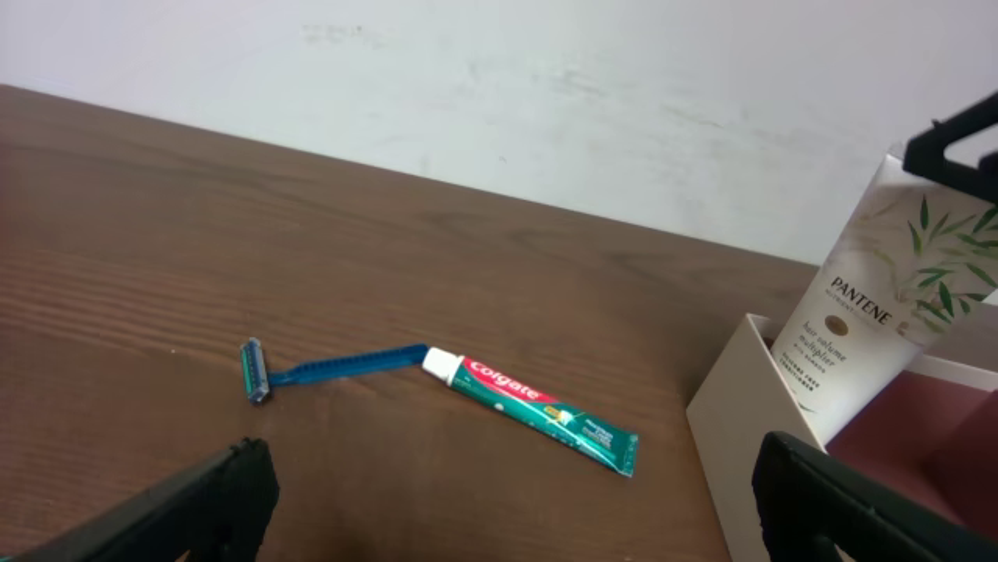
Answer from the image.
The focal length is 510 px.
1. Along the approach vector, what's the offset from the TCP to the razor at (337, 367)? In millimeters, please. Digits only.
192
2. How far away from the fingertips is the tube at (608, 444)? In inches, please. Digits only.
9.3
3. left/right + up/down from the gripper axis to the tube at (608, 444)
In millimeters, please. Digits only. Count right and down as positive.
(65, 155)
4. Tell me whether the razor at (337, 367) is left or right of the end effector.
left
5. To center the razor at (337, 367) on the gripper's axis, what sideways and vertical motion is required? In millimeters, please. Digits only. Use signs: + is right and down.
(-105, 116)
